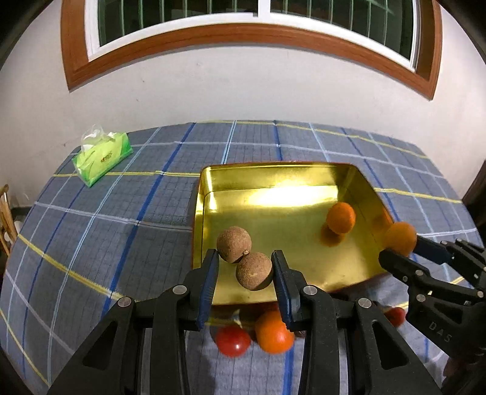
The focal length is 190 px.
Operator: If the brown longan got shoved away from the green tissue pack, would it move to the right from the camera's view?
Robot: Yes
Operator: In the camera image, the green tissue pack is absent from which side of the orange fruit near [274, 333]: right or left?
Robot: Right
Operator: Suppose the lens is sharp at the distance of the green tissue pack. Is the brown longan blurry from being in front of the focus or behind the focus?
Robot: In front of the focus
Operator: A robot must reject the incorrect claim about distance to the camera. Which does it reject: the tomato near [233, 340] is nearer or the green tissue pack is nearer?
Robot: The green tissue pack is nearer
